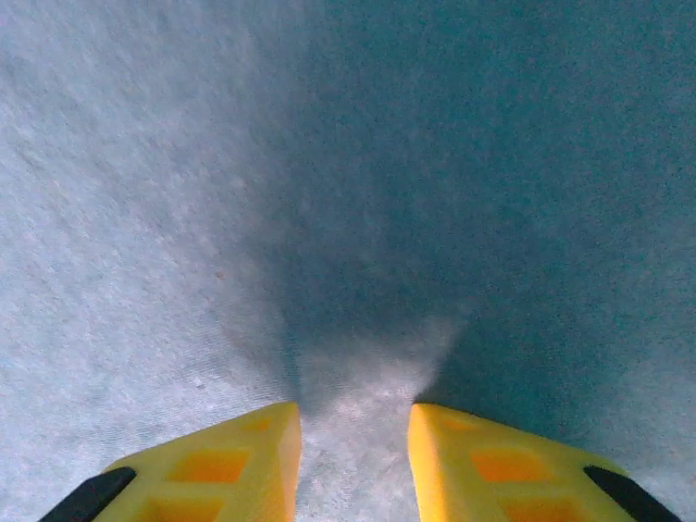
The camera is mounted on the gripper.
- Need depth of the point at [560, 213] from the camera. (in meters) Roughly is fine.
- 0.07 m
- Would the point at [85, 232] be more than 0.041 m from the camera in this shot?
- yes
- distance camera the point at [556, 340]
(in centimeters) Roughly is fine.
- 8 cm
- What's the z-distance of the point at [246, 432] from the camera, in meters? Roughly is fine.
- 0.08 m
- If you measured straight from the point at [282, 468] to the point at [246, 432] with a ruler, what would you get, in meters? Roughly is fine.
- 0.01 m
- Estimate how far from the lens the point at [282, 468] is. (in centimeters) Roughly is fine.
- 7 cm
